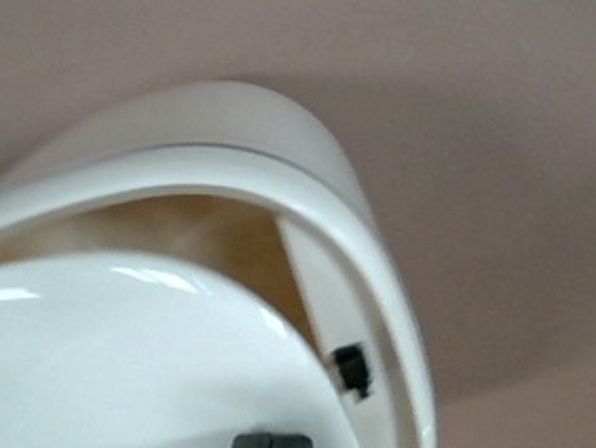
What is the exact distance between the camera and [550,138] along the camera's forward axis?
1.011ft

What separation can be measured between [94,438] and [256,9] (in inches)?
6.69

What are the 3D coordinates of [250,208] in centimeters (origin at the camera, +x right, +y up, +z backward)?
(-1.0, 0.4, -17.8)

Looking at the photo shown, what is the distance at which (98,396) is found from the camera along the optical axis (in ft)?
0.561

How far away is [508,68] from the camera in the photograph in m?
0.299

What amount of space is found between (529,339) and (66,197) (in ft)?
0.753

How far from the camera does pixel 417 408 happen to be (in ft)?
0.633

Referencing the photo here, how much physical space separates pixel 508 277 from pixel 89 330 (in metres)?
0.207

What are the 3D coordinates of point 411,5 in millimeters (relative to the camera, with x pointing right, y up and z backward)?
(41, 79, -290)

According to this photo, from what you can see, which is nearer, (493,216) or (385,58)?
(385,58)

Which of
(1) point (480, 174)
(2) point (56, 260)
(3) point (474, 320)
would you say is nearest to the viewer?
(2) point (56, 260)

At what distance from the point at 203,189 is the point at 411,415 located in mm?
74

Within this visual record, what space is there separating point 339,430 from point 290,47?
0.163 m

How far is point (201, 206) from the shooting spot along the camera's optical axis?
0.176m

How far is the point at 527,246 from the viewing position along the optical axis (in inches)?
12.75

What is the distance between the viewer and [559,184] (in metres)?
0.315

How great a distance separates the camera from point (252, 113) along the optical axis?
25.5cm

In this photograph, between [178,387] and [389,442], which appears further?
[389,442]

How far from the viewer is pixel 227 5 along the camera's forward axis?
0.950 ft

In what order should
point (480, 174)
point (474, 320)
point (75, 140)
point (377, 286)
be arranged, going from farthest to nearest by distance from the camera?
1. point (474, 320)
2. point (480, 174)
3. point (75, 140)
4. point (377, 286)

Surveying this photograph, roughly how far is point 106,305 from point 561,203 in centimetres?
21.1

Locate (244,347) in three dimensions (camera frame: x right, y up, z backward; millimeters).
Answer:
(-11, -25, -166)

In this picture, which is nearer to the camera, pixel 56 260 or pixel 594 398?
pixel 56 260
